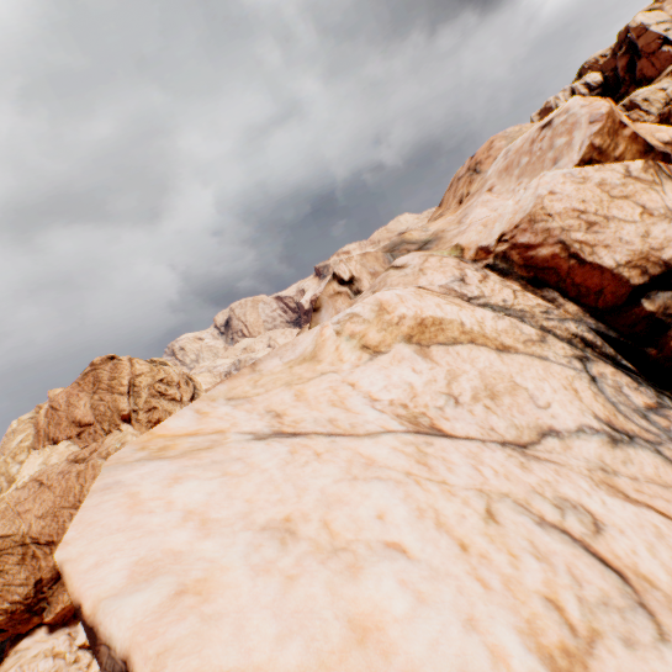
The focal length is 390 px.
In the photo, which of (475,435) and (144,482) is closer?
(144,482)

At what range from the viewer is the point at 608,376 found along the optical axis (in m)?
10.4

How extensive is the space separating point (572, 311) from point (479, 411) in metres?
6.63

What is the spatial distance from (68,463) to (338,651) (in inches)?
2361

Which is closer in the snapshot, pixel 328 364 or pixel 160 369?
pixel 328 364

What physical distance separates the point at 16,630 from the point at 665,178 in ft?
220

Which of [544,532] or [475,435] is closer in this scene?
[544,532]

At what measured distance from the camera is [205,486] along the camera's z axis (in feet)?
13.8

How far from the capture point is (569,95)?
72582 millimetres

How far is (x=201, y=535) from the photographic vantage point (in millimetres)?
3459

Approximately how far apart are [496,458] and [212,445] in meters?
4.19

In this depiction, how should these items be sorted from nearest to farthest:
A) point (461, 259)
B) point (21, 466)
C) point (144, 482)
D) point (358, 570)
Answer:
1. point (358, 570)
2. point (144, 482)
3. point (461, 259)
4. point (21, 466)

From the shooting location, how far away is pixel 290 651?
246 centimetres

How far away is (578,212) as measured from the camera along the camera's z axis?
1188 centimetres

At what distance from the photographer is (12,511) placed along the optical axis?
4446 cm

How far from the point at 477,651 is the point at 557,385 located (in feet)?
24.6

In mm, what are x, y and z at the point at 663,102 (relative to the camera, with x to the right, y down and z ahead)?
(47313, -33532, 57745)

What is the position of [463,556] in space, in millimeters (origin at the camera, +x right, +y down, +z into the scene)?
(1211, 2111, 3747)

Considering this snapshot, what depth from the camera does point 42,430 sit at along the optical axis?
56.9 meters

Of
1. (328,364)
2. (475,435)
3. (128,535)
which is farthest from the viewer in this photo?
(328,364)

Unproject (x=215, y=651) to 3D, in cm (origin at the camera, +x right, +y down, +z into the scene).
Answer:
(-75, 197, 243)

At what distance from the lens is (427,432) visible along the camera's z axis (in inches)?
244

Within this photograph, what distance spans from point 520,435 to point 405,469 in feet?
10.8
